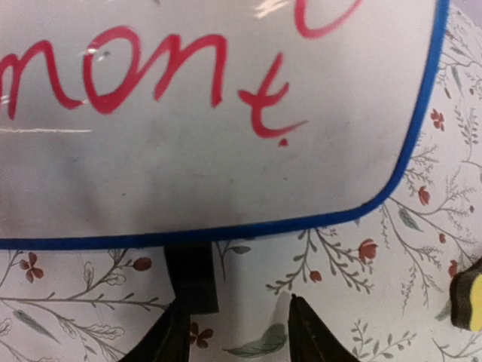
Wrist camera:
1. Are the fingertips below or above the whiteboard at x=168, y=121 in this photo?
Below
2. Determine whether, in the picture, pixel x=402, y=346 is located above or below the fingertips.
Below
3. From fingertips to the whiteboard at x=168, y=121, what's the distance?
Approximately 3.0 inches
